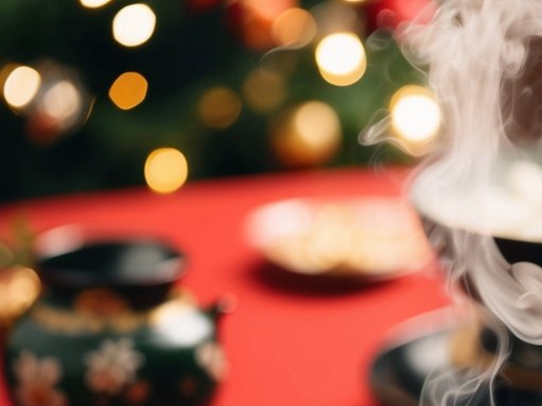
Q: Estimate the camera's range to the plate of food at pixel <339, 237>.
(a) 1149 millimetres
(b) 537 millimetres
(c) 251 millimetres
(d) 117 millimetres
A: (a)
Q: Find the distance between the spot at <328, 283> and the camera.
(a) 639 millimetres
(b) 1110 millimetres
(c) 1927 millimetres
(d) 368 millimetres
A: (b)
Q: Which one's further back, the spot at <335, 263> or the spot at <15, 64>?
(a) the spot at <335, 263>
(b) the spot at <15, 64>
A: (b)
